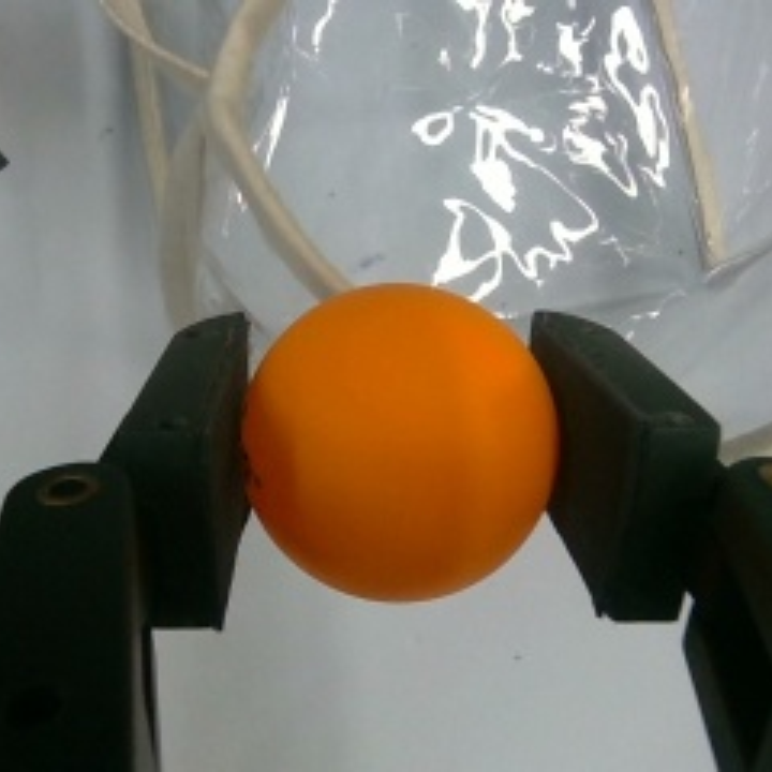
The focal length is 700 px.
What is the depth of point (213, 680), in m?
0.319
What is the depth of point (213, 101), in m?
0.124
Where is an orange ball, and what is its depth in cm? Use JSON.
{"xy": [400, 426], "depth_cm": 8.6}
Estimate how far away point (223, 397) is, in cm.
8.6
